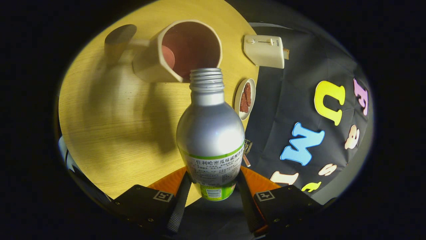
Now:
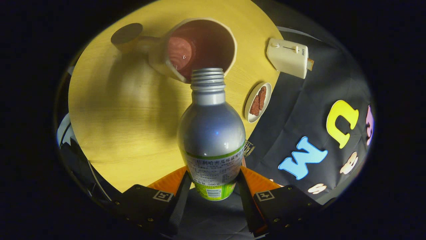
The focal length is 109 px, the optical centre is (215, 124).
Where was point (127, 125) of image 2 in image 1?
[123, 143]
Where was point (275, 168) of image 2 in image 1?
[277, 160]
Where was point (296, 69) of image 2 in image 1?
[274, 61]
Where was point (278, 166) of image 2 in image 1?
[280, 157]
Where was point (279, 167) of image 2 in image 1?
[280, 158]
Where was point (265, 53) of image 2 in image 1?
[243, 50]
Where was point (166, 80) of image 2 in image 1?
[155, 89]
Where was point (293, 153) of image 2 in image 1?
[290, 141]
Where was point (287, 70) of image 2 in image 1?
[266, 64]
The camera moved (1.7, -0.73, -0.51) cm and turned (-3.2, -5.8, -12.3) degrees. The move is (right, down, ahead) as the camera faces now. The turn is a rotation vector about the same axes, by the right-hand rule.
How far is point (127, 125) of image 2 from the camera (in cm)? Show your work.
Same point in image 1: (123, 143)
Lens distortion: too large to triangulate
Depth ≈ 16.3 cm
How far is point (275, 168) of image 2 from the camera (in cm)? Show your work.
Same point in image 1: (277, 160)
Lens distortion: too large to triangulate
Depth ≈ 65.1 cm
